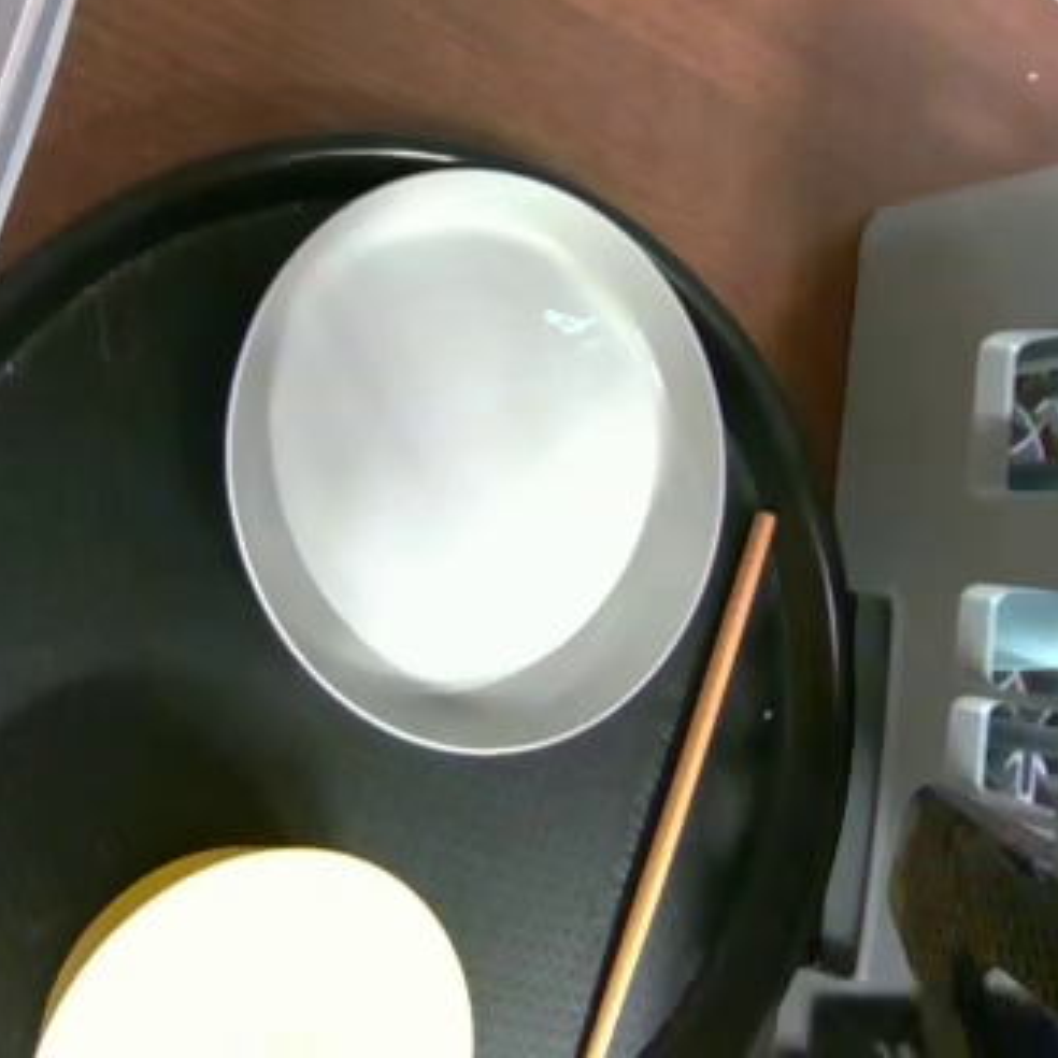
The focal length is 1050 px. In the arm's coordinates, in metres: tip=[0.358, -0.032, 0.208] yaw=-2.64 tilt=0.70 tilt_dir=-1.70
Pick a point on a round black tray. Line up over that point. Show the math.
Round black tray: at (43, 640)
Going straight down, the gripper lands at: (42, 662)
Gap right in the image: about 0.000 m
Gap up in the image: about 0.006 m
Image right, in the arm's axes = (cos(yaw), sin(yaw)) = (cos(-2.64), sin(-2.64)) = (-0.877, -0.481)
Image up, in the arm's axes = (-sin(yaw), cos(yaw)) = (0.481, -0.877)
Move = gap right * image right + gap up * image up = 0.000 * (-0.877, -0.481) + 0.006 * (0.481, -0.877) = (0.003, -0.005) m
New position = tip + move = (0.358, -0.032) + (0.003, -0.005) = (0.361, -0.037) m
Length of the move = sqrt(0.003^2 + (-0.005)^2) = 0.006 m
Lined up already (within 0.02 m)? 0.006 < 0.02, so yes
